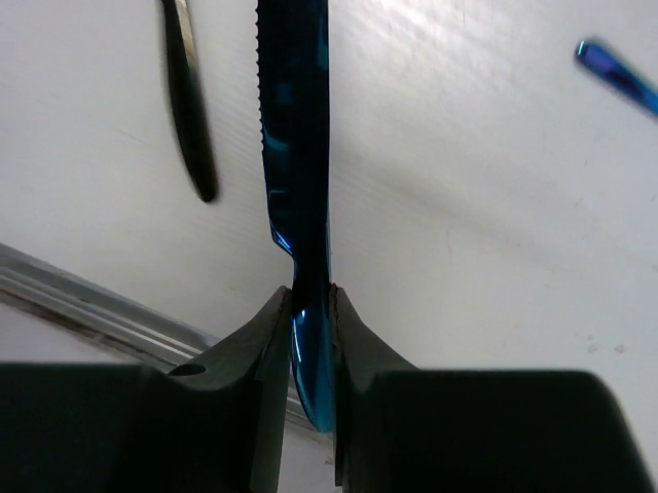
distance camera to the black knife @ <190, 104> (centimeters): 19
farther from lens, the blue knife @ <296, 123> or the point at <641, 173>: point at <641, 173>
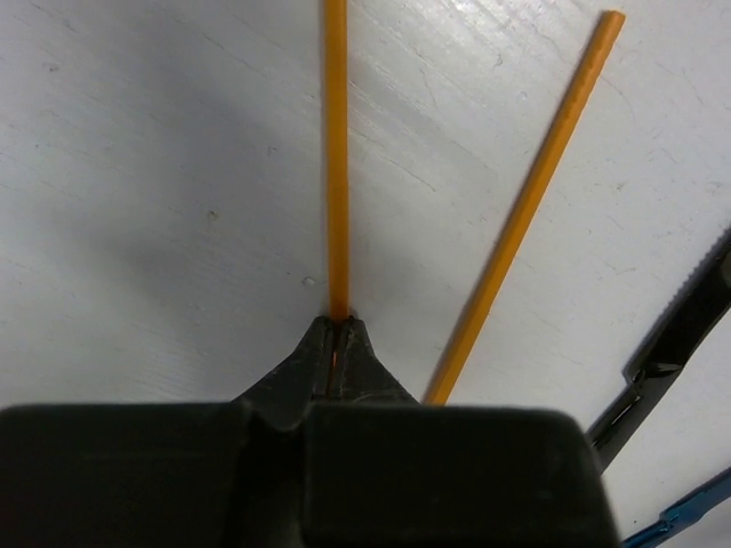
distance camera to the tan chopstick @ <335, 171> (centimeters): 12
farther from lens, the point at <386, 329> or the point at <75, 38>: point at <386, 329>
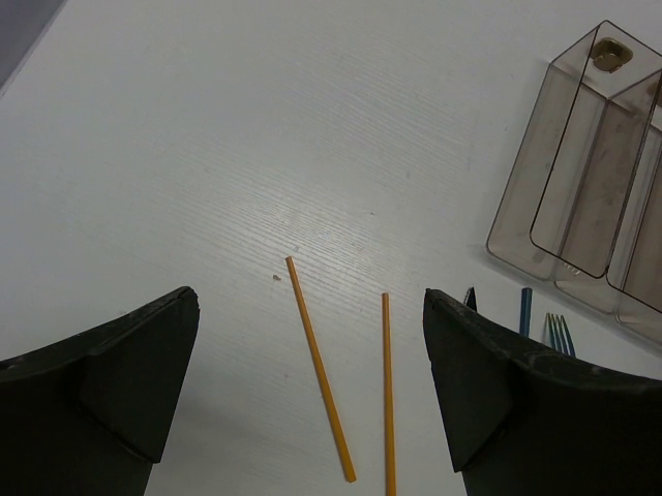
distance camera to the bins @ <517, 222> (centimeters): 39
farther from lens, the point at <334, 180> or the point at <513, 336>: point at <334, 180>
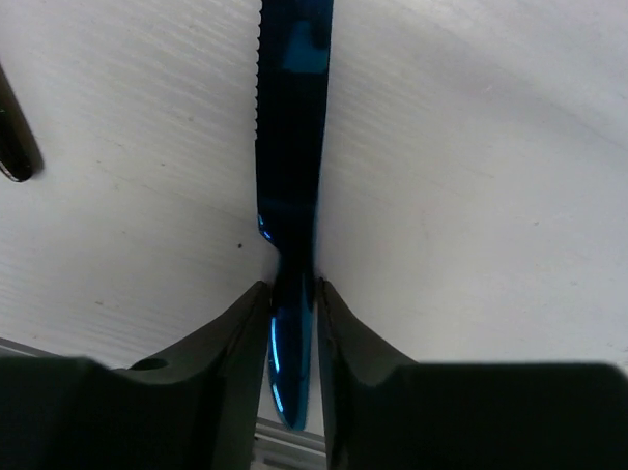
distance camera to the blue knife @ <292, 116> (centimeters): 12
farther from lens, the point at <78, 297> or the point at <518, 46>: point at <78, 297>
